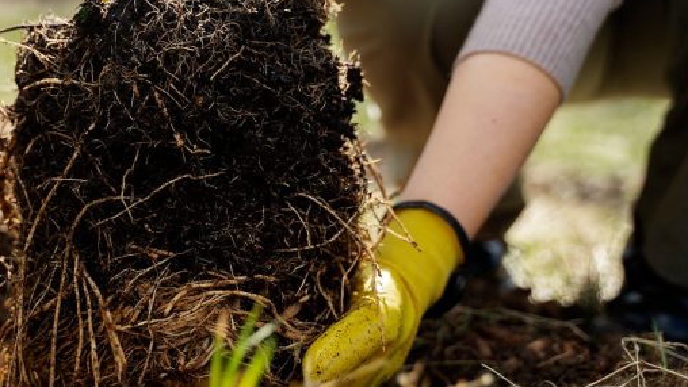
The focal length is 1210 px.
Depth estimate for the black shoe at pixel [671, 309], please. 87.9 cm.
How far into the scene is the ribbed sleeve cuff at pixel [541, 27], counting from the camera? 74.1 cm.
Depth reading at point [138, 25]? 64.1 cm.
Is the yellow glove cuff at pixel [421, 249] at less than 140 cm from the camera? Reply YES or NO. YES.
